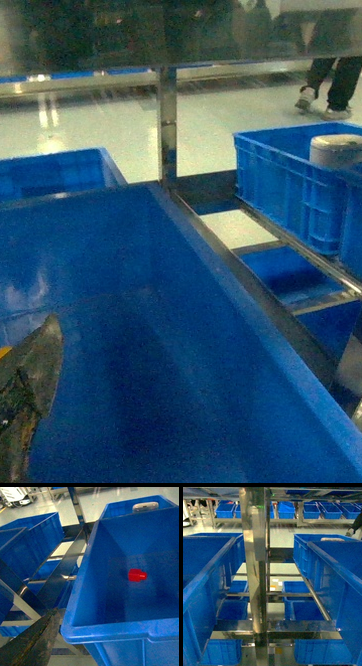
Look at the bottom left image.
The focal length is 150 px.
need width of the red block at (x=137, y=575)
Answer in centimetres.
6.3 cm
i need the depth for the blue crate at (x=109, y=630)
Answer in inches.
7.2 in
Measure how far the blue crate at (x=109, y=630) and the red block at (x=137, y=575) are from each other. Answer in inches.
13.2 in
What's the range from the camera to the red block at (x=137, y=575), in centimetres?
49.7 cm
